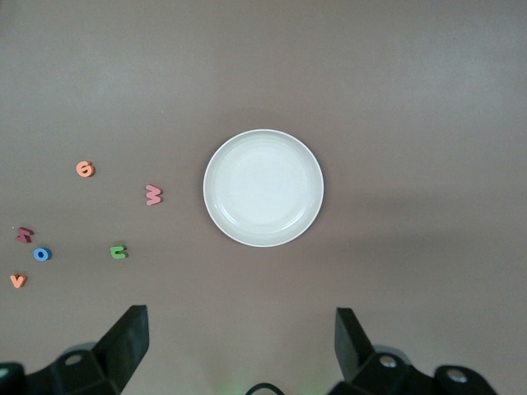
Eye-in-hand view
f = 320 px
Question: Verify: width of the bare beige plate seen at (263, 188) > 12 cm? True or false?
Answer: true

